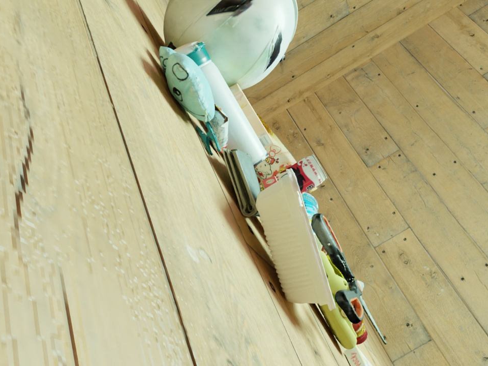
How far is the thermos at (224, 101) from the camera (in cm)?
77.5
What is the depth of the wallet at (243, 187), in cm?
69.6
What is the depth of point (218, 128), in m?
0.70
